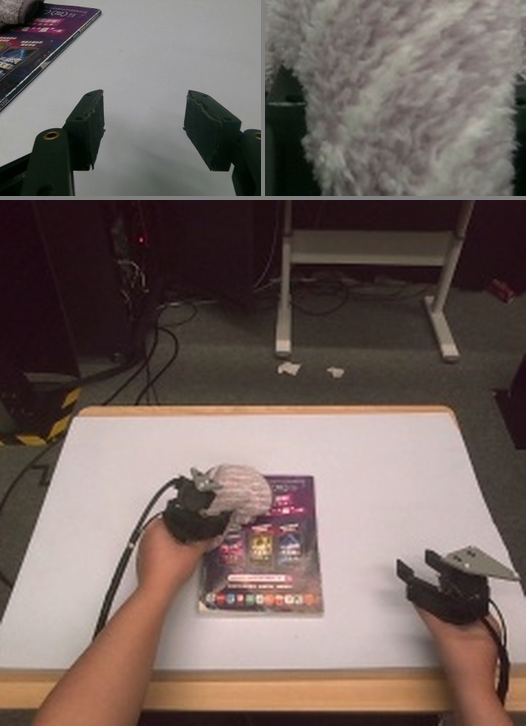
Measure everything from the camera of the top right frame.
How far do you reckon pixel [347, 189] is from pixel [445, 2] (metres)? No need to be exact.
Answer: About 0.03 m
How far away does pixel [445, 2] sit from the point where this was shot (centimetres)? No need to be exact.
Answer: About 6 cm
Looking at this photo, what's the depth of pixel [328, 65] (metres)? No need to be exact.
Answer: About 0.07 m
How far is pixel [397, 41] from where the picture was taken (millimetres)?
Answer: About 65 mm
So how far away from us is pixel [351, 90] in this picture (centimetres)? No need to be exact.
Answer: About 7 cm
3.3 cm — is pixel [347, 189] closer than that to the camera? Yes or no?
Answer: No
